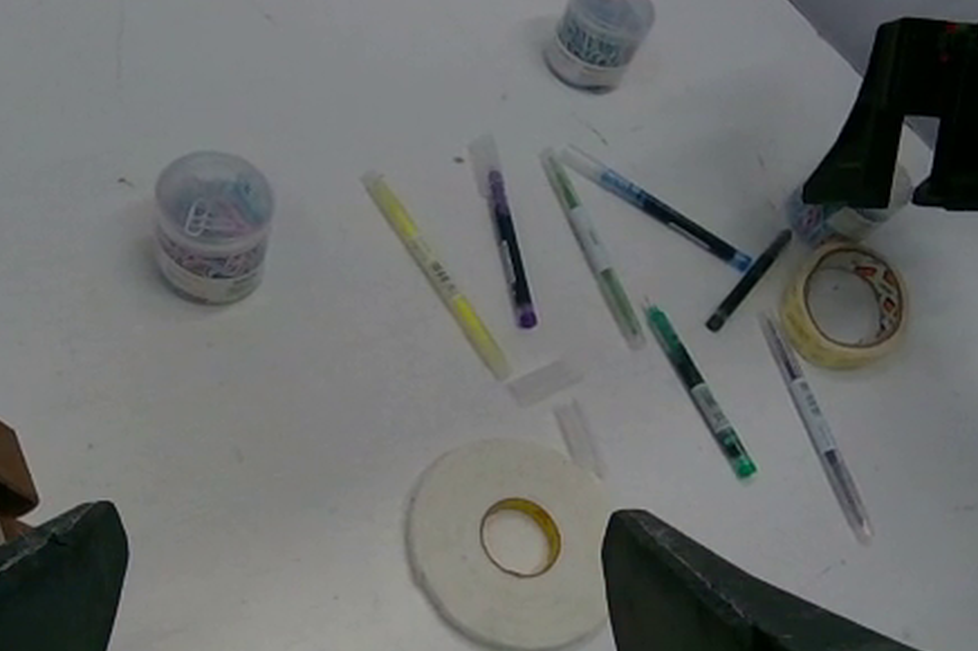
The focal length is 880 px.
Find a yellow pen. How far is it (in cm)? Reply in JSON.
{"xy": [375, 185], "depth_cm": 53.2}
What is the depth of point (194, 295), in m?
0.463
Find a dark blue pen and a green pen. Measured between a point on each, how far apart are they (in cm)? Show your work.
Dark blue pen: at (485, 149), depth ≈ 57.1 cm
Green pen: at (660, 324), depth ≈ 53.2 cm
Difference across the image ≈ 15.6 cm
Depth difference = 57.1 − 53.2 = 3.9 cm
Distance = √(difference across the image² + depth difference²) = √(15.6² + 3.9²) = 16.1 cm
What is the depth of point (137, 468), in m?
0.420
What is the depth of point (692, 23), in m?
0.690
